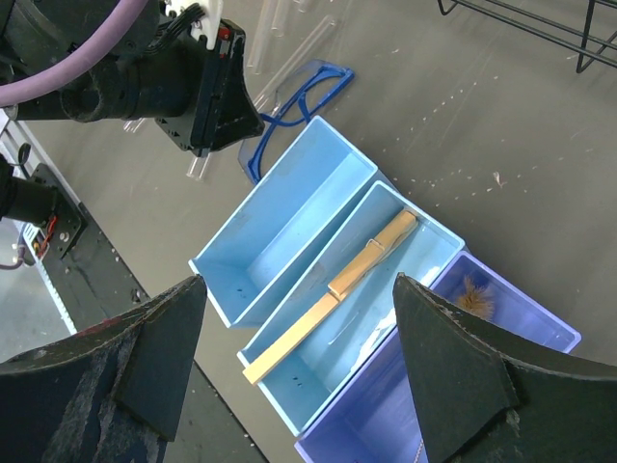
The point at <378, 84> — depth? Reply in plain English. Depth: 36 centimeters.
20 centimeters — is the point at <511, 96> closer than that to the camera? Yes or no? No
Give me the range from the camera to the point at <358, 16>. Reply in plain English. It's 39 centimeters away.
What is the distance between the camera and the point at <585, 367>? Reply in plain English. 6 centimeters.
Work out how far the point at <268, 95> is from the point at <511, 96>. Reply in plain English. The distance is about 25 centimeters.
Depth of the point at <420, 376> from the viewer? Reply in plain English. Maybe 12 centimeters.
